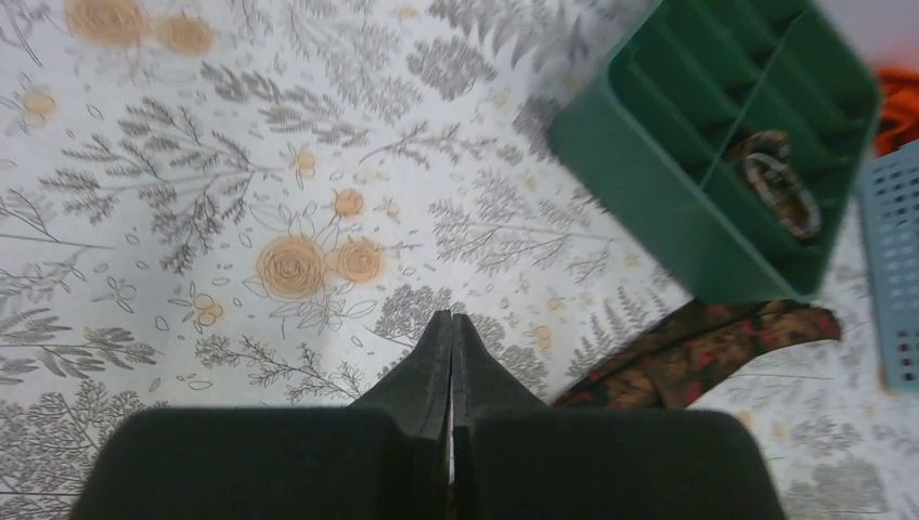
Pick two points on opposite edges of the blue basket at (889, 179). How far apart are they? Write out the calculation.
Physical size: about 26.2 cm
Opposite edges: (889, 155), (889, 386)
Size in pixels = 386 - 155 = 231 px
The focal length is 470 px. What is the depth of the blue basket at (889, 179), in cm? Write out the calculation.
Distance from the camera = focal length * physical size / size in pixels = 470 * 26.2 / 231 = 53.3 cm
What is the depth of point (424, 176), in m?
0.330
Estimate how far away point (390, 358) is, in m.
0.292
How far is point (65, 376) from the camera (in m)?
0.227
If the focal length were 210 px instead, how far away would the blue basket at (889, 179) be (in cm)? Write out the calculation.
Distance from the camera = focal length * physical size / size in pixels = 210 * 26.2 / 231 = 23.8 cm
